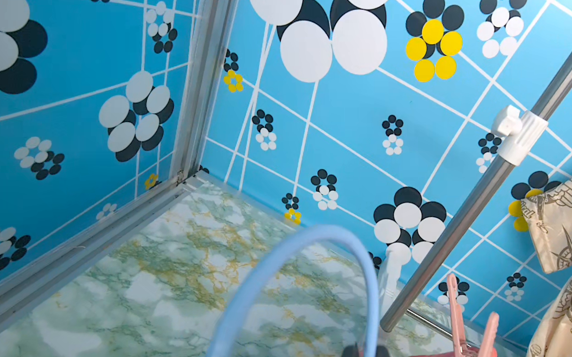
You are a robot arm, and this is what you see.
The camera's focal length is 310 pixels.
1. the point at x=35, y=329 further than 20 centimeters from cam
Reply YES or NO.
YES
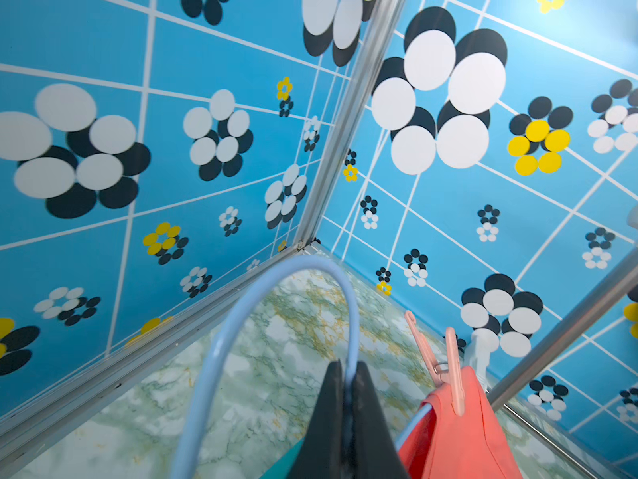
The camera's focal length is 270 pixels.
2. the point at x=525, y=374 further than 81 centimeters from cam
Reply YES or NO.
NO
